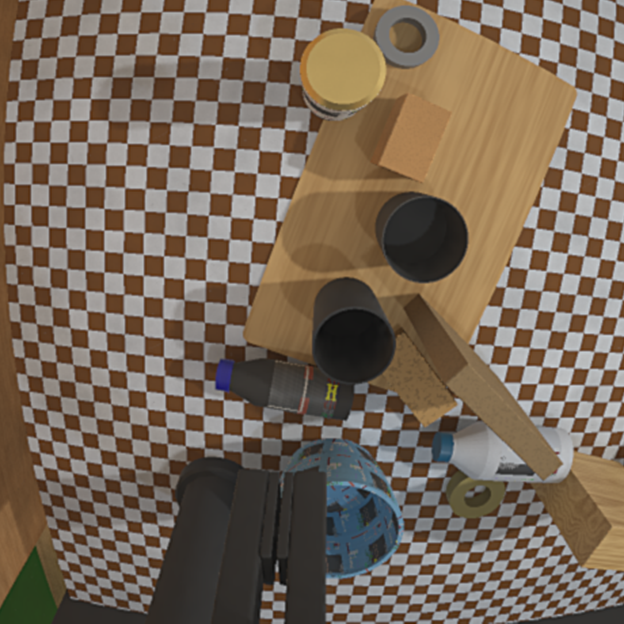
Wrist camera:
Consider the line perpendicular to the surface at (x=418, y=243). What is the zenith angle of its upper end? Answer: ~0°
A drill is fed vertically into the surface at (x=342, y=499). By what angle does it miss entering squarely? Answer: ~0°
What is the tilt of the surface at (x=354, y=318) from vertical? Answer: ~90°
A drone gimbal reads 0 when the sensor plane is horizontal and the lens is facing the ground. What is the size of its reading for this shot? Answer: ~18°
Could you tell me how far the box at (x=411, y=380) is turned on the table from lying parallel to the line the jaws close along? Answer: ~52°
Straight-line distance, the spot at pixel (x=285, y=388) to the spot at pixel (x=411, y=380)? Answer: ~5 in
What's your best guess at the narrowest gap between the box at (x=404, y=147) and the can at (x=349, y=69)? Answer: ~1 in
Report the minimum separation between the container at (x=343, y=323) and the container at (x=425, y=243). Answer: ~1 in
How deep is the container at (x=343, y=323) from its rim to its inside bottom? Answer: ~4 in
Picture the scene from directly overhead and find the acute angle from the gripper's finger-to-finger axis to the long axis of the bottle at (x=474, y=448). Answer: ~9°
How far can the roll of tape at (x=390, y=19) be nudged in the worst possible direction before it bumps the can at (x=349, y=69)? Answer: ~1 in
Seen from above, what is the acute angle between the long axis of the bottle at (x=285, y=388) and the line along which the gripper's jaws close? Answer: ~11°
